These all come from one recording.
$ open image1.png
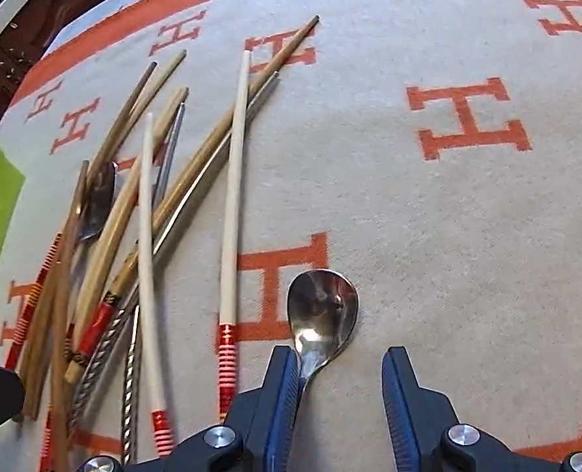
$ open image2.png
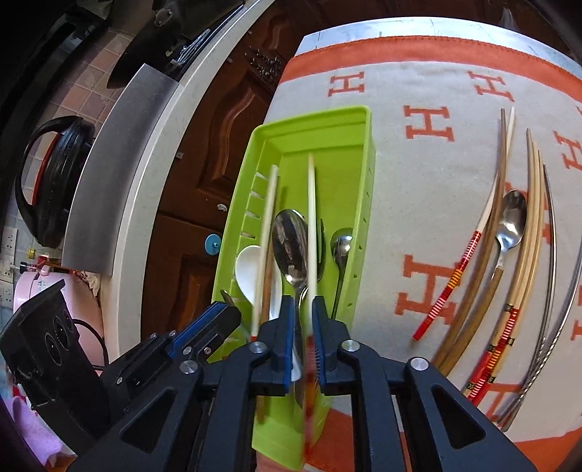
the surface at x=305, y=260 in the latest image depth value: 16.8 cm
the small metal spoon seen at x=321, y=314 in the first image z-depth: 13.7 cm
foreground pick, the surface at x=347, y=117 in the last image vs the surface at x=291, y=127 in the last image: The surface at x=347, y=117 in the last image
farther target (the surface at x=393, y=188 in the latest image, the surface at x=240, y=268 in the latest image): The surface at x=240, y=268 in the latest image
